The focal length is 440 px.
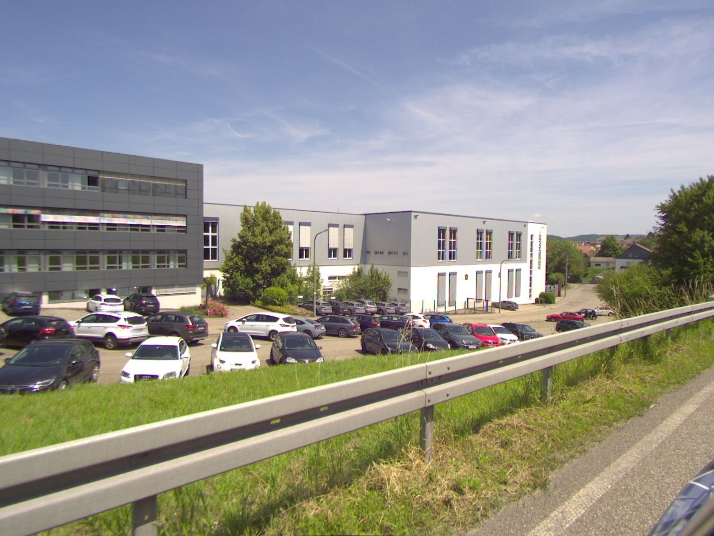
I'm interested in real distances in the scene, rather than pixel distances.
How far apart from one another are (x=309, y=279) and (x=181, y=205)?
1754cm

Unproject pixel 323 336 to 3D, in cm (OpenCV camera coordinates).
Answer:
(-239, 463, 3132)

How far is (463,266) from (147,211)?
166 ft

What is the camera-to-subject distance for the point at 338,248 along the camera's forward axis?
68.3 m

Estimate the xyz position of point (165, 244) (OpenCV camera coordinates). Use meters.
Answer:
(-17.93, -2.08, 41.15)

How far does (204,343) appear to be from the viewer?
2480 centimetres

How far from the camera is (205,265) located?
2125 inches

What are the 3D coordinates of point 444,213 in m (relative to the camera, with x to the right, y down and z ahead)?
(13.86, -8.26, 70.29)

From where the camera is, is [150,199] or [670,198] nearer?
[150,199]

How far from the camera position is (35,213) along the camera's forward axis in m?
34.5

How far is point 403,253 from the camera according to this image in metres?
66.3

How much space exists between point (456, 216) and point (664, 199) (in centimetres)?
3241

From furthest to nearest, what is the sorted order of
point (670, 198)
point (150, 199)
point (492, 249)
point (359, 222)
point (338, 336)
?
point (492, 249) > point (359, 222) > point (670, 198) > point (150, 199) > point (338, 336)

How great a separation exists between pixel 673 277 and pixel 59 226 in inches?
2064

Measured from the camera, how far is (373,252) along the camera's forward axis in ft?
233

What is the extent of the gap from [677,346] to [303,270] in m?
57.9

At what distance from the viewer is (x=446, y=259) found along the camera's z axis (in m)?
71.1

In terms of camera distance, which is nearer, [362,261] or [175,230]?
[175,230]

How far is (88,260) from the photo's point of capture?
37.2 m

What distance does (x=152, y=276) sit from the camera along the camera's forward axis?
133 ft

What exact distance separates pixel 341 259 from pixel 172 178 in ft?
104

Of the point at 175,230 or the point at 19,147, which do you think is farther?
the point at 175,230

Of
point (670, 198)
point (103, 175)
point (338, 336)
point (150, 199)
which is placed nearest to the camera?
point (338, 336)
